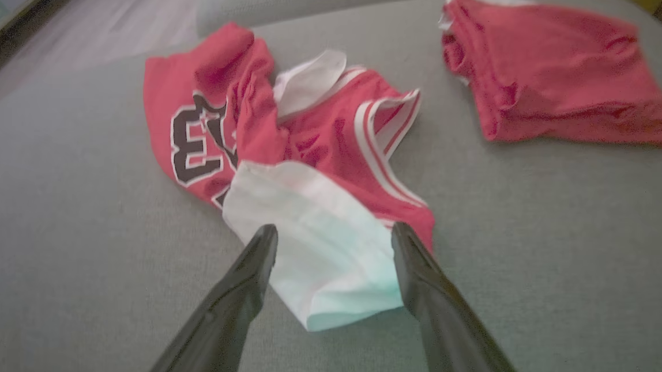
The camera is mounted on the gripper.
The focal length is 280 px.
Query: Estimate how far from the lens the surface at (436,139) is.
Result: The range from the camera to the surface at (436,139) is 24.3 centimeters.
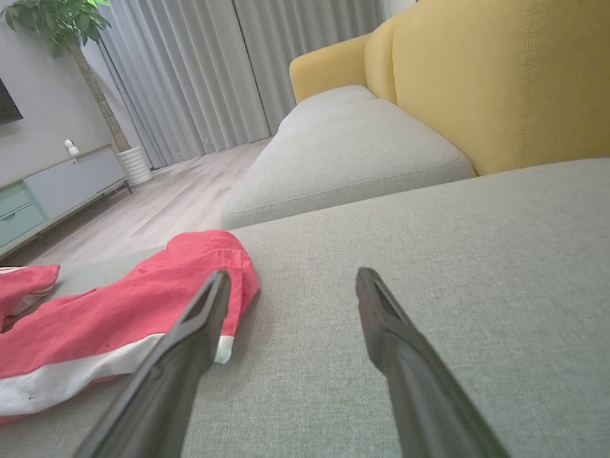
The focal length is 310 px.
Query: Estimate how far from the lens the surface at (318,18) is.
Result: The range from the camera to the surface at (318,18) is 338.0 centimeters.
